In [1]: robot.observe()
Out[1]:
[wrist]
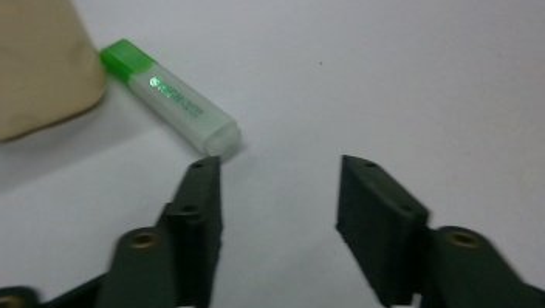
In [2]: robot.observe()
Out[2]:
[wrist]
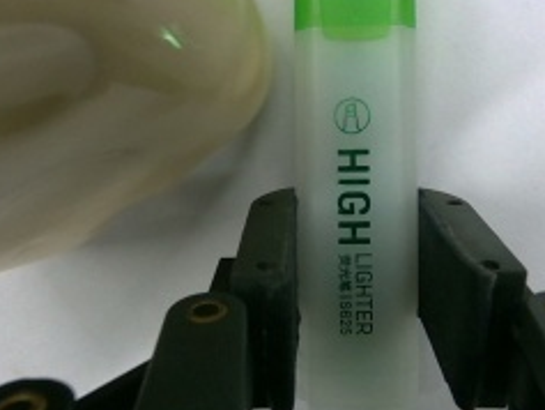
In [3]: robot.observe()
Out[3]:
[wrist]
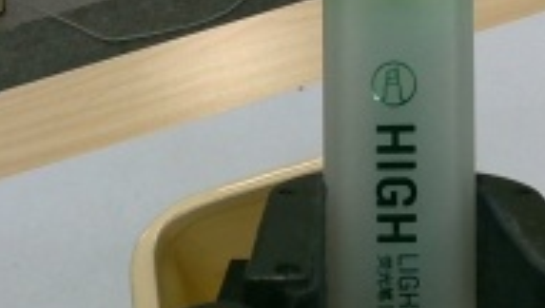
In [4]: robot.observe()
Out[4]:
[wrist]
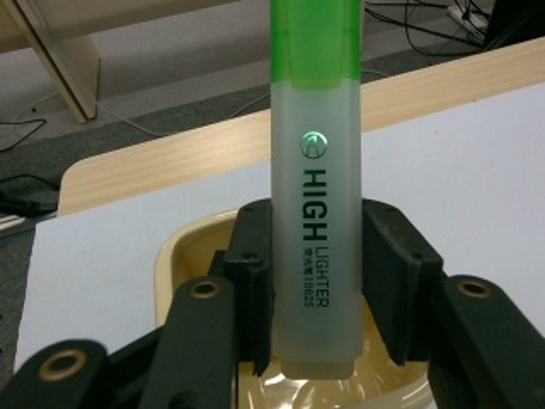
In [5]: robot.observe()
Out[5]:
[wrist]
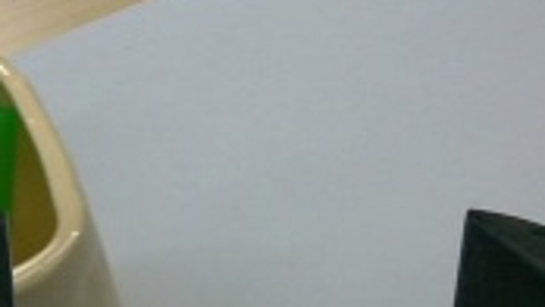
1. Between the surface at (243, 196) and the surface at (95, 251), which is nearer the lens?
The surface at (95, 251).
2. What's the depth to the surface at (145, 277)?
Roughly 10.3 in.
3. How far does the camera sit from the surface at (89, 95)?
Roughly 13.0 in.
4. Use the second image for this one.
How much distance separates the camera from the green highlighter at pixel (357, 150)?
Roughly 3.5 in.
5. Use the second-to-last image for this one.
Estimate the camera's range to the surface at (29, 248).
Roughly 46.2 in.
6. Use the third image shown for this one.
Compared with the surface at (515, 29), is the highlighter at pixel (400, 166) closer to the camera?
Yes.
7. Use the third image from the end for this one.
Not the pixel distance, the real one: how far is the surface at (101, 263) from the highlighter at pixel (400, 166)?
Roughly 9.0 in.
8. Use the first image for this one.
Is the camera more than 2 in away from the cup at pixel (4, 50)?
Yes.
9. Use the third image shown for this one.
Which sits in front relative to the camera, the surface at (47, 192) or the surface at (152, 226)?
The surface at (152, 226).
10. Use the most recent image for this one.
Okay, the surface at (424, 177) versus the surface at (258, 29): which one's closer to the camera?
The surface at (424, 177).
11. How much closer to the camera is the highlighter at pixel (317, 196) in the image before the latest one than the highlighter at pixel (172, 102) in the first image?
3.8 in.
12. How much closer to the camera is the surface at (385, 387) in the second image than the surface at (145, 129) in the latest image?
8.7 in.
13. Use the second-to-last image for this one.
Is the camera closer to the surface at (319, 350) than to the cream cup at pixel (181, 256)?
Yes.
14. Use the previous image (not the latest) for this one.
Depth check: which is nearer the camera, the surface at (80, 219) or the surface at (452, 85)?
The surface at (80, 219).
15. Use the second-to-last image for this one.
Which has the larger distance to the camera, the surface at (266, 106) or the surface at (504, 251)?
The surface at (266, 106).
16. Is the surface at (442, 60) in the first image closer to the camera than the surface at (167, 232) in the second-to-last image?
Yes.
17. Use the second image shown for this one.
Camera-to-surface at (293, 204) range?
Roughly 3.7 in.
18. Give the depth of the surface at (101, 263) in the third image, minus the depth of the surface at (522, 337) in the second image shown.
8.9 in.
